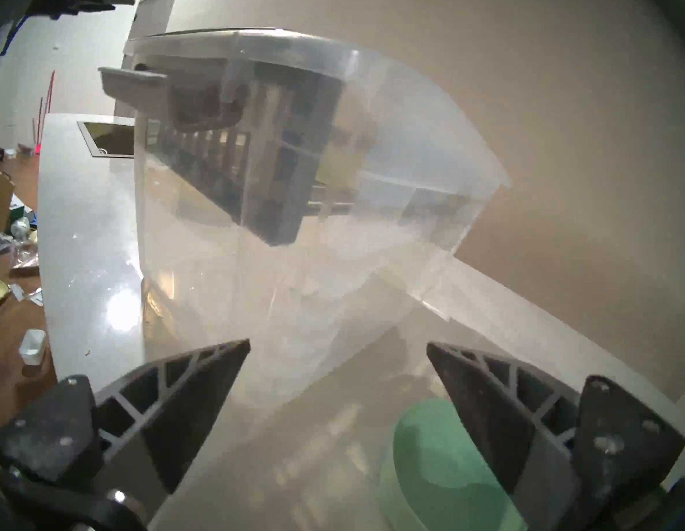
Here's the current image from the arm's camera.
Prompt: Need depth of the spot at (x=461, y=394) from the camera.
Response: 91 mm

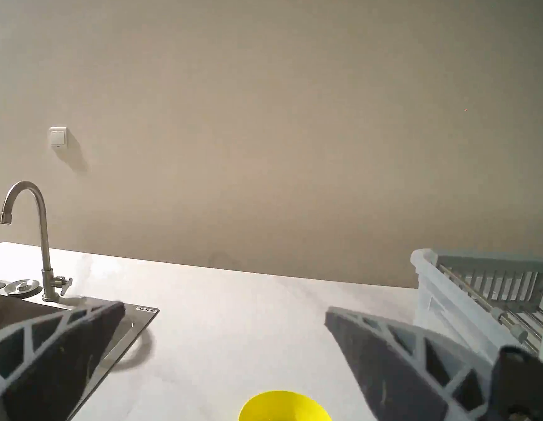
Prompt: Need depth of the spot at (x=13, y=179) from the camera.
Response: 1115 mm

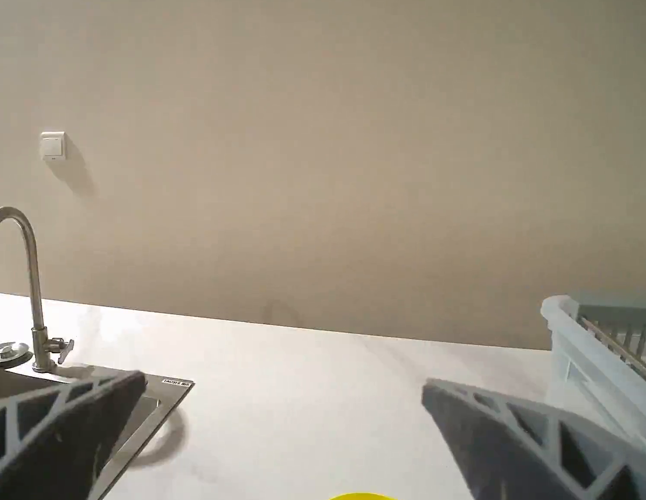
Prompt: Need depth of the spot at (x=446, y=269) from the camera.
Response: 1125 mm

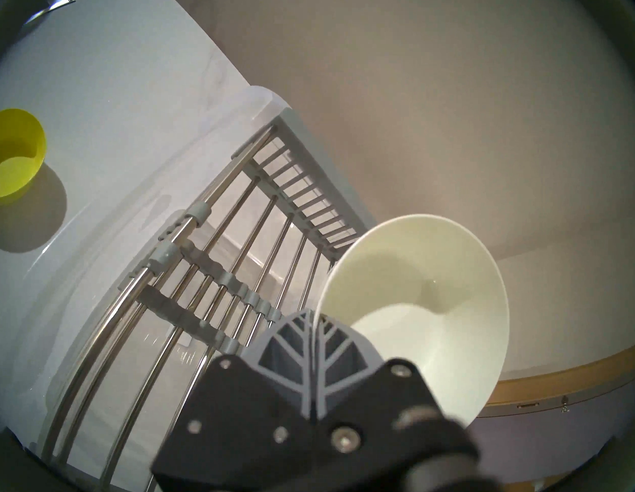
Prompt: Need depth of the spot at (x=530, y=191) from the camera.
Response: 859 mm

